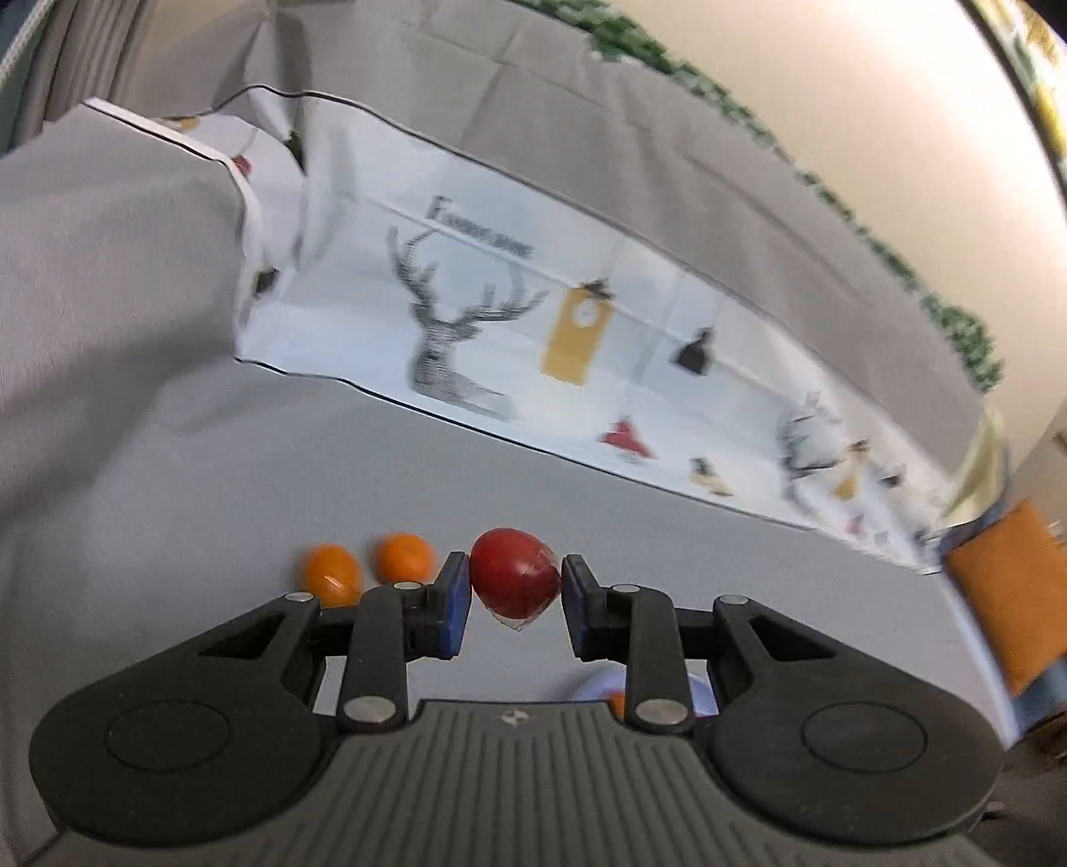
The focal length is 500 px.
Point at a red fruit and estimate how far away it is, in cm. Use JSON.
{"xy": [513, 567], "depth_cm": 14.3}
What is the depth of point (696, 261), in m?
0.575
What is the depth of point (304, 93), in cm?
38.3
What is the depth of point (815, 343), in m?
0.657
